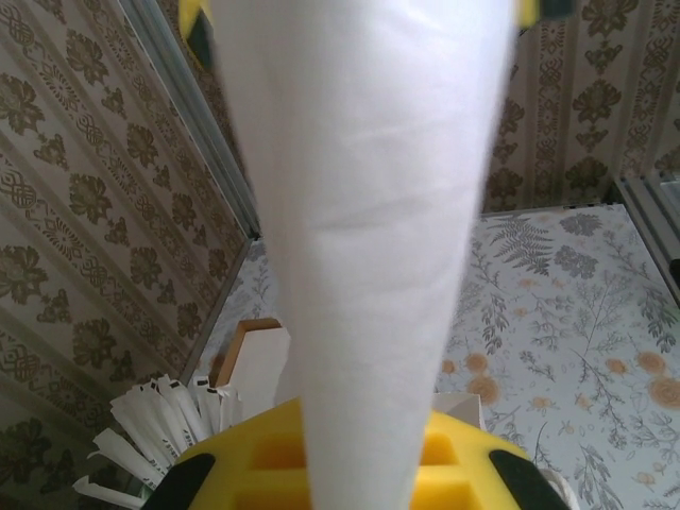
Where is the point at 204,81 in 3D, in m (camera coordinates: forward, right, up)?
(0.739, -0.250, 0.313)

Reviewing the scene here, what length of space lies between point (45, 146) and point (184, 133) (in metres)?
0.283

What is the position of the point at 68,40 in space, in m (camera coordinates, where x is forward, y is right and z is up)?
(0.545, -0.366, 0.286)

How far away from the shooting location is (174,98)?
737 millimetres

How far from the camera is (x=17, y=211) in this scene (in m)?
0.467

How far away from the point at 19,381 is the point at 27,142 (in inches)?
10.83

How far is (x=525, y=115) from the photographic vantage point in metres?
0.680

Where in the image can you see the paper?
(362, 214)

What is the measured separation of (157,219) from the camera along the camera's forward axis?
2.235 ft

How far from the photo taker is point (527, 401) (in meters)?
0.501

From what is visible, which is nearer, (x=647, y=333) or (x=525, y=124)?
(x=647, y=333)

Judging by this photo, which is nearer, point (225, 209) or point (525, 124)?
point (525, 124)

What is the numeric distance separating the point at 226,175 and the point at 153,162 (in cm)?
18.7

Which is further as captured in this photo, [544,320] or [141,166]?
[141,166]

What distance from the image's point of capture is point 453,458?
0.212 feet

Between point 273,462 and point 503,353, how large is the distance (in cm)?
54.2

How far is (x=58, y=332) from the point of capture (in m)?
0.502

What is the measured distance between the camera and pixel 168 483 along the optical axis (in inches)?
2.25
